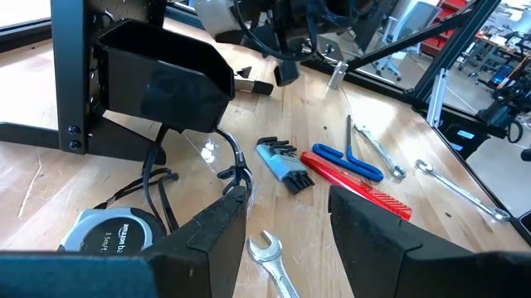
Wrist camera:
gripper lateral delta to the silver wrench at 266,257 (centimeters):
1.1 left
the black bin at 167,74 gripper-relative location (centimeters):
8.8 left, 4.0 up, 11.8 forward
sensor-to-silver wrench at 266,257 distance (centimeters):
21.7
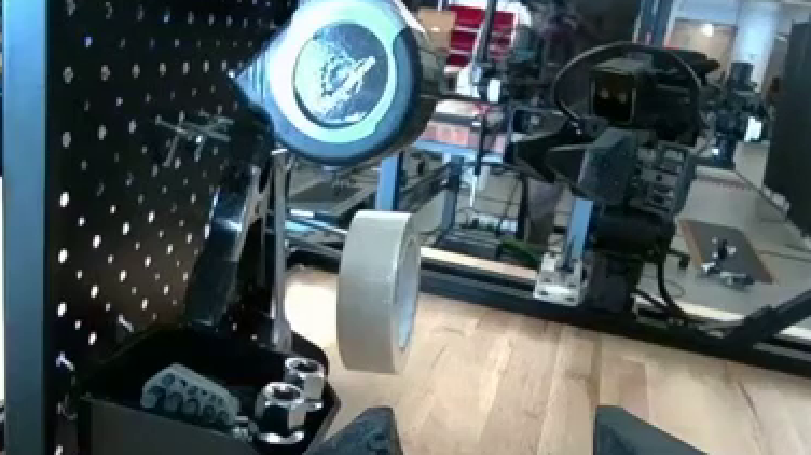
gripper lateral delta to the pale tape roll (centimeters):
4.9 left
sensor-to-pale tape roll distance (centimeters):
44.4
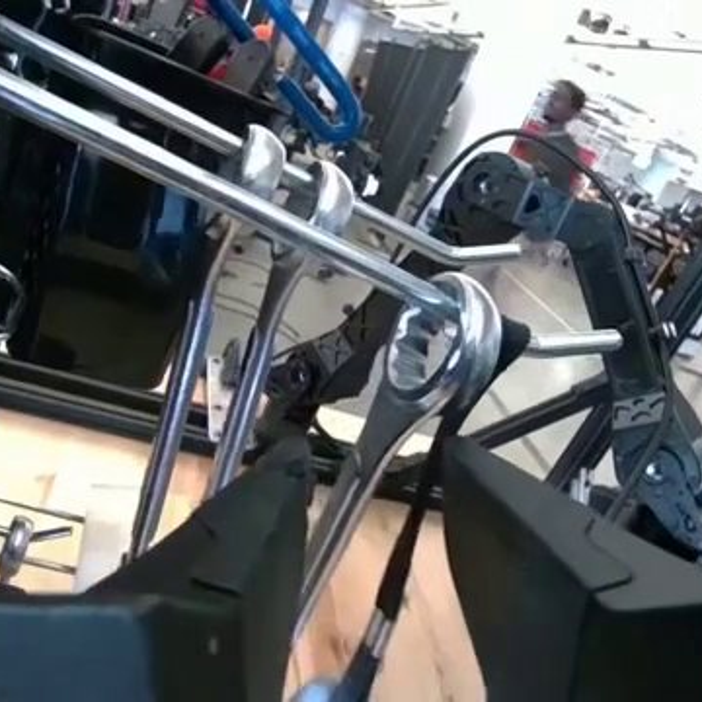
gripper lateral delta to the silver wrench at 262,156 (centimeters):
2.1 left
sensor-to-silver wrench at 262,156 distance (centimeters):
11.2
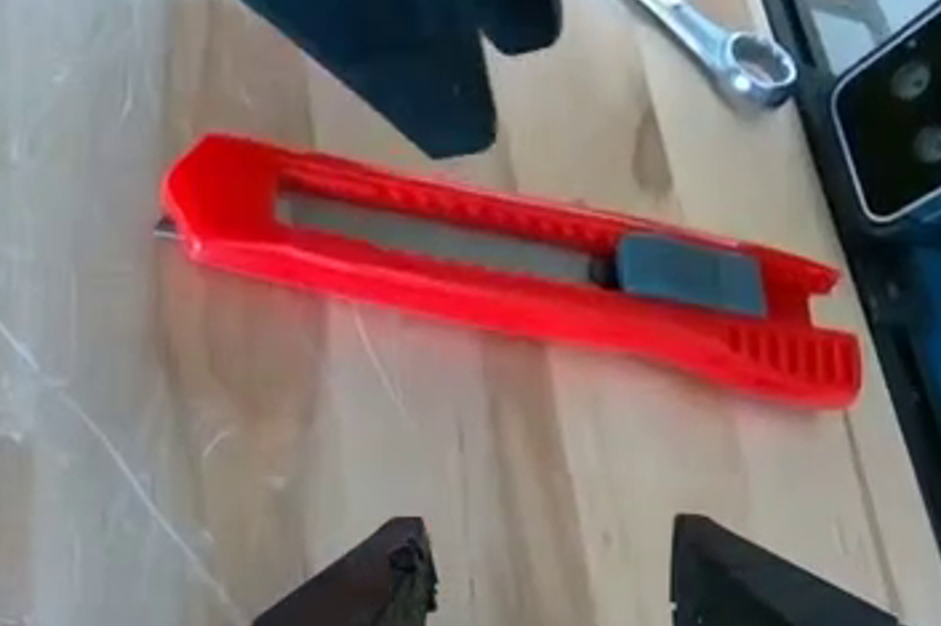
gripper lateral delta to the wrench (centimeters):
6.1 right
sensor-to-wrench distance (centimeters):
22.8
